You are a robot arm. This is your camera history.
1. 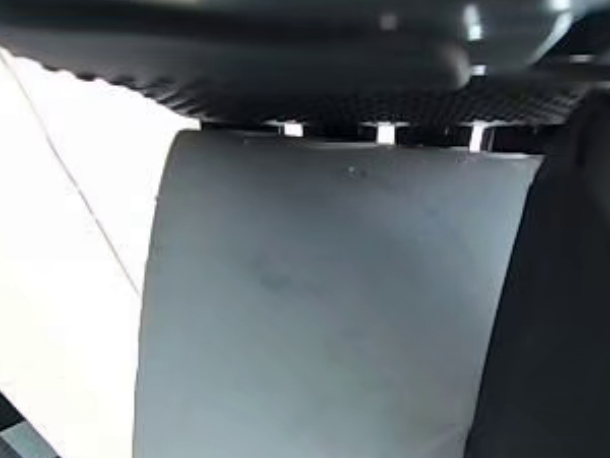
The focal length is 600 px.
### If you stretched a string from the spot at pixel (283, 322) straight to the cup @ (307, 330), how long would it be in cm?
About 0.3 centimetres.

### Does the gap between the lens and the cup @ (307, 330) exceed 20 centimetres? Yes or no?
No.

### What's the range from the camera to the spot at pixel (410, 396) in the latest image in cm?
About 7.1 centimetres.

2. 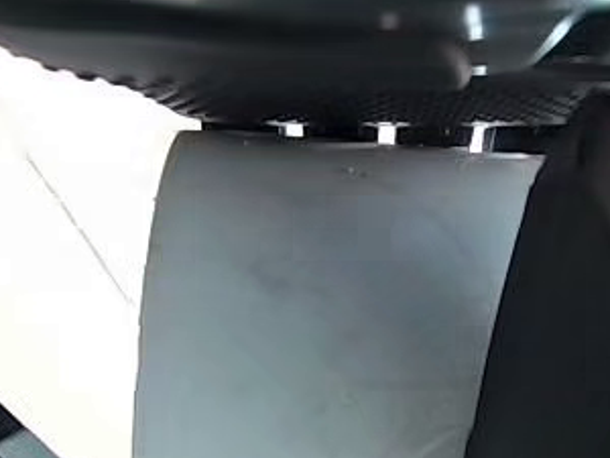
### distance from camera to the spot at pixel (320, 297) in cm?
About 7.2 centimetres.

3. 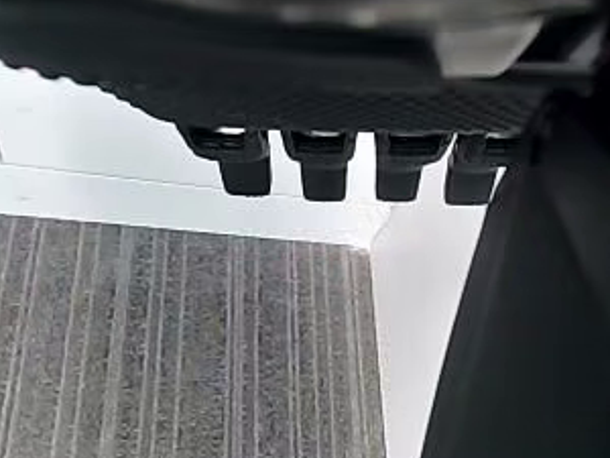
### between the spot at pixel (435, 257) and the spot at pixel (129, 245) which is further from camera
The spot at pixel (129, 245).

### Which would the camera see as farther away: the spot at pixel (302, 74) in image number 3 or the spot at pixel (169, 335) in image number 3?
The spot at pixel (169, 335) in image number 3.

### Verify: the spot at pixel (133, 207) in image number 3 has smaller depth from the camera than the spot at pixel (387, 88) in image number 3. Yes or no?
No.

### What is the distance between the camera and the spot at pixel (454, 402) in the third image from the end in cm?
About 7.0 centimetres.

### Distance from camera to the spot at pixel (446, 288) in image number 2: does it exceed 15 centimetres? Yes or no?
No.

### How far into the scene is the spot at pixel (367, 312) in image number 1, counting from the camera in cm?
About 7.2 centimetres.

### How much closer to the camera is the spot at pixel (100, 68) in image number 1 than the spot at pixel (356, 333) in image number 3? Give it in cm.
63.1 centimetres.

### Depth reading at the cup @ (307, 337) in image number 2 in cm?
About 7.2 centimetres.

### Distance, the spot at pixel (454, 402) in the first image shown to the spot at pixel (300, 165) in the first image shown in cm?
About 3.5 centimetres.

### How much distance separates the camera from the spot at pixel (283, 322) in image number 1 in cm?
About 7.3 centimetres.

